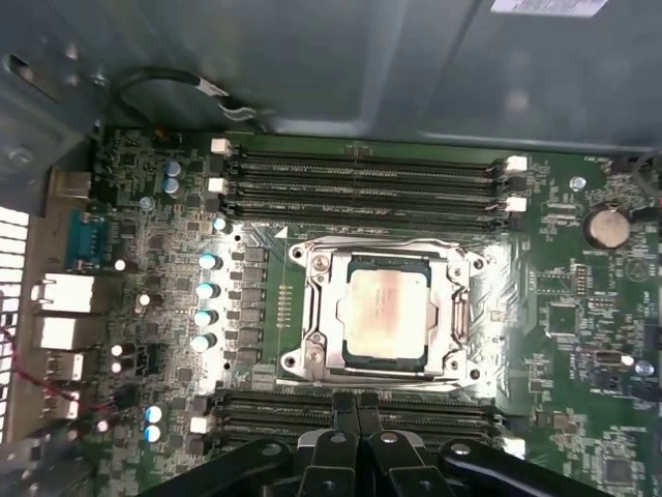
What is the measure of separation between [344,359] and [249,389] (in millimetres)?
51

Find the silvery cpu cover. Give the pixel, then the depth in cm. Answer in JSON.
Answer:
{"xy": [322, 322], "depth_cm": 20.6}

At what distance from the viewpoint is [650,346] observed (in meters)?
0.209

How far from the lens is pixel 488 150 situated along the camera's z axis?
21.8 centimetres

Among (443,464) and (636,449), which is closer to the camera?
(443,464)

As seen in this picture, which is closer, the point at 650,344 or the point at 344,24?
the point at 344,24

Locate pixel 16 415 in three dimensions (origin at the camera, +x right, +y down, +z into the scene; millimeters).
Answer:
(-136, 71, 176)

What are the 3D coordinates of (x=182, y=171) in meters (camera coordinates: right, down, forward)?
(-0.076, -0.043, 0.214)

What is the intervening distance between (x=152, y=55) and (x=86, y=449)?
0.191 m

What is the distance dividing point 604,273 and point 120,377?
0.257 meters

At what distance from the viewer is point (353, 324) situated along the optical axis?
204 mm

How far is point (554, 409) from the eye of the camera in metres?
0.208

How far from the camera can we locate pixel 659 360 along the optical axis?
209 millimetres

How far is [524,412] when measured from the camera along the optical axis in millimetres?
207

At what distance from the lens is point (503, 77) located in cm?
15.4

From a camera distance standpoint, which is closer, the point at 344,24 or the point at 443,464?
the point at 443,464

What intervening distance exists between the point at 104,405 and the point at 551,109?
0.794ft

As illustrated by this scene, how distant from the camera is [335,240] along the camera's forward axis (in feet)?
0.702
